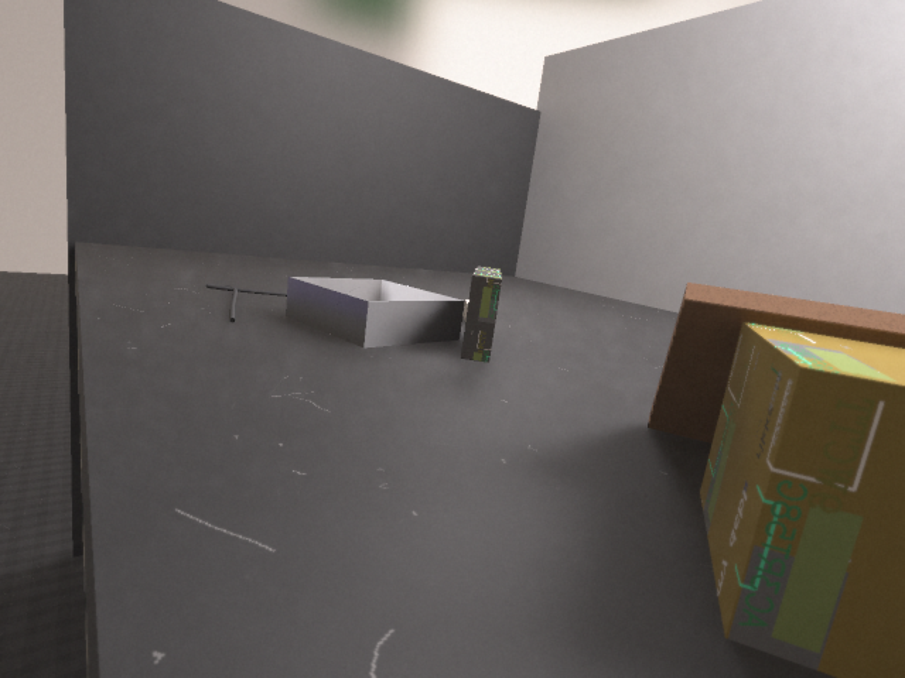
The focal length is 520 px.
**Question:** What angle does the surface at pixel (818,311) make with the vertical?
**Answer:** around 45 degrees

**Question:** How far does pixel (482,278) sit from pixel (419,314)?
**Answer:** around 7.6 cm

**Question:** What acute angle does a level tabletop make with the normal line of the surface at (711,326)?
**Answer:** around 44 degrees

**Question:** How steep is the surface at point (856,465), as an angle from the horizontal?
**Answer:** around 90 degrees

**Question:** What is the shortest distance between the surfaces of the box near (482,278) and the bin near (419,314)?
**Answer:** around 0.6 cm

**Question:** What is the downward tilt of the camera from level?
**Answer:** around 12 degrees

